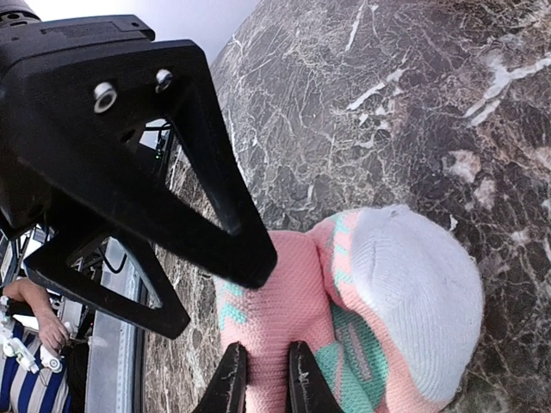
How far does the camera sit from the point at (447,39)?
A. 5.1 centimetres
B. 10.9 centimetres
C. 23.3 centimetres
B
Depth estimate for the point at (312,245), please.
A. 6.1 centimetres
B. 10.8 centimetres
B
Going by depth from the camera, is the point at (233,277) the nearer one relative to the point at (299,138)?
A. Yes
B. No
A
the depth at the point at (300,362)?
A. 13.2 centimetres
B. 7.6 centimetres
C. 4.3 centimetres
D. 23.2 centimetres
B
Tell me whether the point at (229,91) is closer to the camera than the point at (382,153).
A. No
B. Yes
A
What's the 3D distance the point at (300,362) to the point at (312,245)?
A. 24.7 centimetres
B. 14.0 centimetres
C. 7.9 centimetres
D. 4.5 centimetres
D
